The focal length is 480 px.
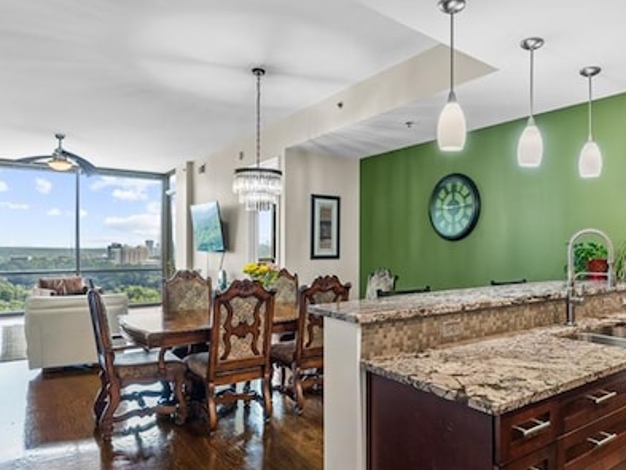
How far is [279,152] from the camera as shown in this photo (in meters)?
5.99

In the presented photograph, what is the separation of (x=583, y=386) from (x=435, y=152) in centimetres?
401

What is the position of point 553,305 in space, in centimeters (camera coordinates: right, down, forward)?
(139, 40, 260)

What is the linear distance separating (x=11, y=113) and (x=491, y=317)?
6087 millimetres

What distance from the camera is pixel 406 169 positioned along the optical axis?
5695mm

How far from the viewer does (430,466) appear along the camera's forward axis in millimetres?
1561

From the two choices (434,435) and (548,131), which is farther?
(548,131)

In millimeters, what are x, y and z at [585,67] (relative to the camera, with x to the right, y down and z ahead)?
(1812, -1114, 3016)

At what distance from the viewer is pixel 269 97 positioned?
5078 millimetres

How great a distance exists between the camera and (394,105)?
160 inches

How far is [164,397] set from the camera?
4.13 meters

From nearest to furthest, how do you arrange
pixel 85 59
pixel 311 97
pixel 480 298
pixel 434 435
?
pixel 434 435 → pixel 480 298 → pixel 85 59 → pixel 311 97

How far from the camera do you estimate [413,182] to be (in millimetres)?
5611

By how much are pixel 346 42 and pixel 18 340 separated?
619 cm

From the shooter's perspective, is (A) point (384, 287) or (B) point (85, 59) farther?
(A) point (384, 287)

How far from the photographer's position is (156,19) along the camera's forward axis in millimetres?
3444

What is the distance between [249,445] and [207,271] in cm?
540

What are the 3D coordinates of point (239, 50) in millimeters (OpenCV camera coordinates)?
(-534, -1417, 3883)

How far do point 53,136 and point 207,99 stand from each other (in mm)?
3246

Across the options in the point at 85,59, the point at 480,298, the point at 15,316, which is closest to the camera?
the point at 480,298

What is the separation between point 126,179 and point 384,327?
9621 millimetres

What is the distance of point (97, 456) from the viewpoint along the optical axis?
3.24m

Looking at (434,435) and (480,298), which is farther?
(480,298)
